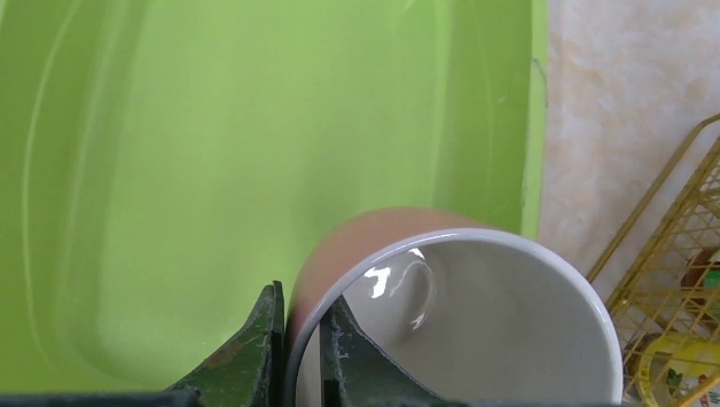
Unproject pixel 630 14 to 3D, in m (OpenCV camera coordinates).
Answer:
(0.193, -0.135, 0.376)

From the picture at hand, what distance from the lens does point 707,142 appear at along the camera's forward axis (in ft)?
1.20

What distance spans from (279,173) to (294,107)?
4.6 centimetres

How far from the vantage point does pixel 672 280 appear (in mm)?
297

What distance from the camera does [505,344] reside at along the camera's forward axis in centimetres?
15.5

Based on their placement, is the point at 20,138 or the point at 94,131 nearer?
the point at 20,138

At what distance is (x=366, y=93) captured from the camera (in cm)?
33.6

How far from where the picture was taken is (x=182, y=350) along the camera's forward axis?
292 millimetres

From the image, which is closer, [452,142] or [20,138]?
[20,138]

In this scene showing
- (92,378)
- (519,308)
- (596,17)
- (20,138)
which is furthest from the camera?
(596,17)

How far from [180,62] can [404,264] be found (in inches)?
8.66

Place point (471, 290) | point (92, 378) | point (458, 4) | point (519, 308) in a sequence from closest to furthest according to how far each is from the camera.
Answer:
point (519, 308) → point (471, 290) → point (92, 378) → point (458, 4)

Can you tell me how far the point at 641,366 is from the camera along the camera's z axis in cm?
27.1

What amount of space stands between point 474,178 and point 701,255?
131 mm

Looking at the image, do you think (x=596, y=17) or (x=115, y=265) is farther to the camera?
(x=596, y=17)

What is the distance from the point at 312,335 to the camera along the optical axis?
11.0cm

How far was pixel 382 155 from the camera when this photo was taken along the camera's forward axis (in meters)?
0.33

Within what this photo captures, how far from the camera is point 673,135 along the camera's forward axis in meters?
0.36

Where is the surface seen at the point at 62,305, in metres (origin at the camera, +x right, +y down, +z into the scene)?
(-0.177, 0.060, 0.277)

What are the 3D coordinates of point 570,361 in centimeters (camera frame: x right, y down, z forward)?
(5.5, 4.1, 13.2)

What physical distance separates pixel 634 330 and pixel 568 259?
62 millimetres

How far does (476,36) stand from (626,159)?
13.7 cm

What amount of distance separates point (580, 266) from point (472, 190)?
0.10 m
